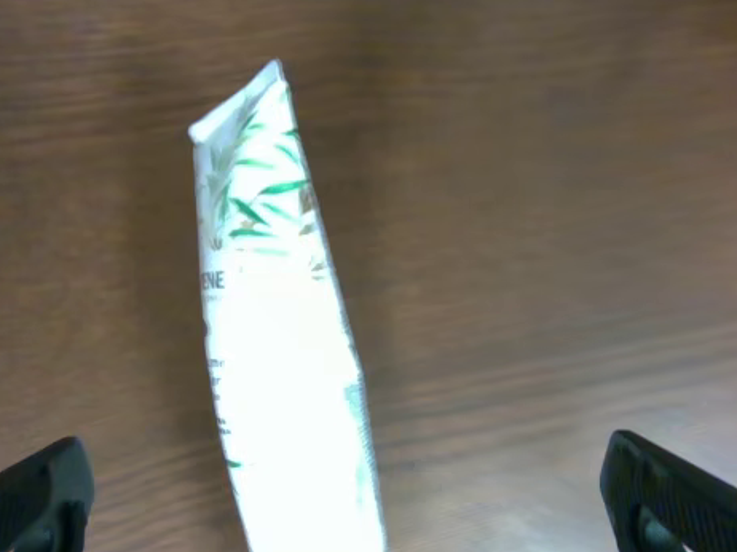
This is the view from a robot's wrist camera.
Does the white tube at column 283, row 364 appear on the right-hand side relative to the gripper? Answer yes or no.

No

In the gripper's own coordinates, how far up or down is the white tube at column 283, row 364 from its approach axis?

1.3 in down

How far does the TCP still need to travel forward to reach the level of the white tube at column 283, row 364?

Approximately 3.0 in

